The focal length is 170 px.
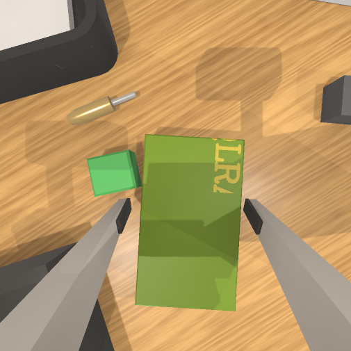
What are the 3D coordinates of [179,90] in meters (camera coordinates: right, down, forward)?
(0.003, -0.063, 0.119)

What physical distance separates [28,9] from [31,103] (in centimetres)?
6.2

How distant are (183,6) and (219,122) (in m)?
0.089

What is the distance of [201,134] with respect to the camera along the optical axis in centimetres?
12.0

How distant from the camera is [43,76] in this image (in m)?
0.107

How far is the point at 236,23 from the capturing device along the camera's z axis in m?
0.117

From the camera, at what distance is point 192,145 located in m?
0.100

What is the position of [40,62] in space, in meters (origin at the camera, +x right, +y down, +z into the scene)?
(-0.079, -0.067, 0.096)

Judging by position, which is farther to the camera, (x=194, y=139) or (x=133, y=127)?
(x=133, y=127)

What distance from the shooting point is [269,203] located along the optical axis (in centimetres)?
12.0

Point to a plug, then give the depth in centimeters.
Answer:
[96,109], 11.1 centimeters

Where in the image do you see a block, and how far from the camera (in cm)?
(114,172), 10.3 cm

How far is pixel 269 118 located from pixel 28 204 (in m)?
0.187

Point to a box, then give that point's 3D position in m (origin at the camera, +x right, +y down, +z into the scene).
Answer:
(190, 222), at (0.009, 0.028, 0.101)

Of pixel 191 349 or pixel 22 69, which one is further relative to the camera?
pixel 191 349

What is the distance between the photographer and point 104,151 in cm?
12.1

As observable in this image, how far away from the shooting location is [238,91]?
0.389 feet

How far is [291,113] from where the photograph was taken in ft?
0.387

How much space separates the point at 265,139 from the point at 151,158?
8.3 centimetres

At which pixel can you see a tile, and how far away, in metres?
[24,10], 0.111 metres
